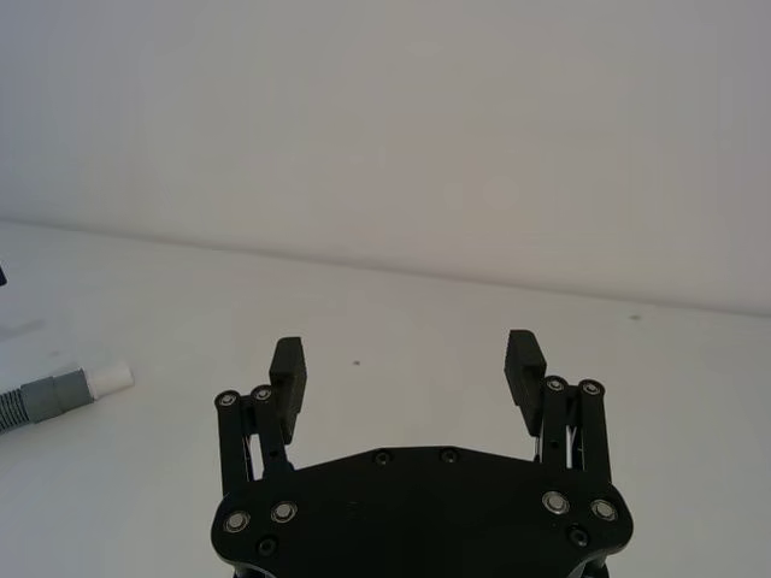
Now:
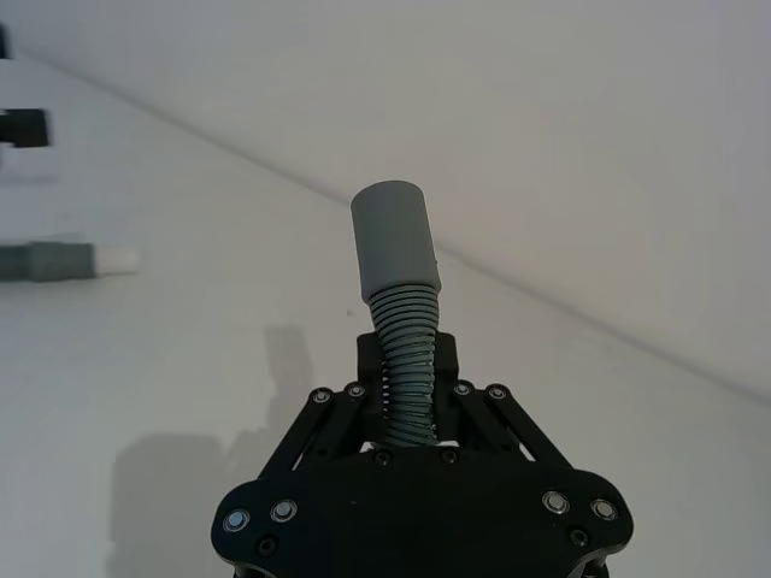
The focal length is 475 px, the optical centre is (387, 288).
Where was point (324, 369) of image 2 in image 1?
[336, 422]
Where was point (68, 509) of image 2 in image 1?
out of view
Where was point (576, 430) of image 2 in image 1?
hidden
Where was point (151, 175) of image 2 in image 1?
[131, 292]
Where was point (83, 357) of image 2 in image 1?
[93, 480]
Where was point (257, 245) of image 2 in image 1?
[244, 325]
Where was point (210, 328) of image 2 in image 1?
[213, 416]
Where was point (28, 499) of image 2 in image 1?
out of view
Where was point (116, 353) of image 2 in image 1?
[125, 467]
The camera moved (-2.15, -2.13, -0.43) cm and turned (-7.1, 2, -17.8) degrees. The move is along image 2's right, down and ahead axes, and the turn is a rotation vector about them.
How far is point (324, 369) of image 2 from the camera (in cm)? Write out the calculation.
In image 1: (336, 422)
Lens distortion: small
Corrected for the turn = (336, 422) rotated by (7.1, -2, 17.8) degrees = (292, 338)
Parallax in x = 292 - 324 = -32 px
Pixels from centre = 292 - 387 = -95 px
Depth = (focal length * move right - pixels from centre * move ahead) / parallax = (475 * (-2.15) - (-95) * (-0.43)) / (-32) = (-1021.25 - 40.85) / (-32) = -1062.1 / (-32) = 33.2 cm
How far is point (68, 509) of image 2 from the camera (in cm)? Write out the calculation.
In image 1: out of view, so can't triangulate
Depth by eye ≈ 22.3 cm
